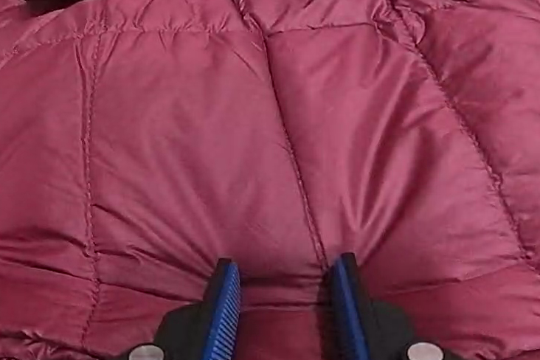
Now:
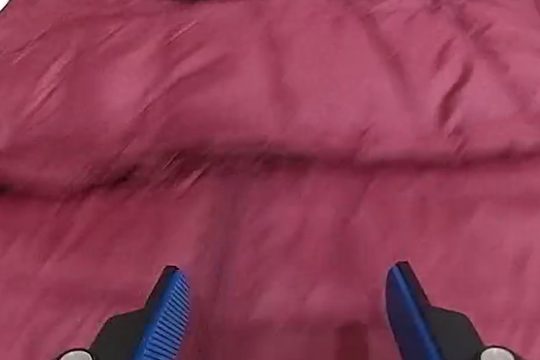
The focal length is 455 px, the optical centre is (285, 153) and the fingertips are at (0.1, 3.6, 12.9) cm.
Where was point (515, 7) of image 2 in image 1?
[520, 12]
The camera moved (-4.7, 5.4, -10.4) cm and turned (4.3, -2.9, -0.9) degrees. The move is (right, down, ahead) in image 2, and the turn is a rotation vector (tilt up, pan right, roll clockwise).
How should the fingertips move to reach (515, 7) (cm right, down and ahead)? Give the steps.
Same point in image 1: (520, 12)
Lens distortion: too large to triangulate
Depth ≈ 26.8 cm
Right of the camera ≈ 15.6 cm
Down from the camera ≈ -9.9 cm
From the fingertips = (right, down, depth) - fingertips = (15.6, -9.9, 26.8) - (0.1, 3.6, 12.9) = (15.5, -13.5, 13.9) cm
Would closing now pinch that exact spot? no
